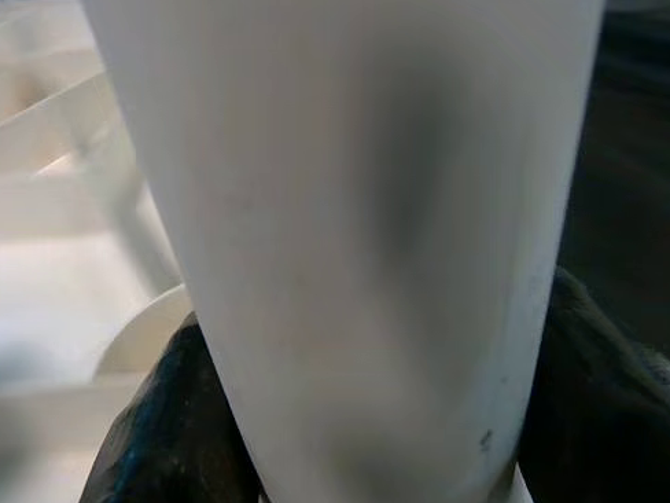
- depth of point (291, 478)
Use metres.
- 0.063 metres or so.
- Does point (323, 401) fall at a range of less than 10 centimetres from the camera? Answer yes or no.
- Yes.
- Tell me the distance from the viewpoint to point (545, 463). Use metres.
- Point (545, 463) sits about 0.068 metres away.
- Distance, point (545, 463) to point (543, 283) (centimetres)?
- Straight line: 2.5 centimetres.
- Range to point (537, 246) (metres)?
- It's about 0.054 metres away.
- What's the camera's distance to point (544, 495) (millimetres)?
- 70 millimetres.
